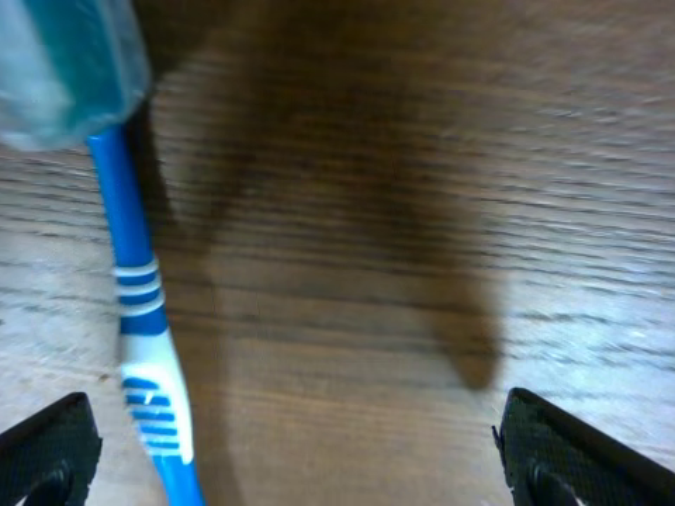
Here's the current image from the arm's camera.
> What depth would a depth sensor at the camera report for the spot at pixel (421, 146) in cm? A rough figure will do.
8 cm
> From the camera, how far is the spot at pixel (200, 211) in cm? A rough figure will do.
8 cm
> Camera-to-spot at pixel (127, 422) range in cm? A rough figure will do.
11 cm
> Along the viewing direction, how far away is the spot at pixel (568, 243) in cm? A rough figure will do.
9 cm
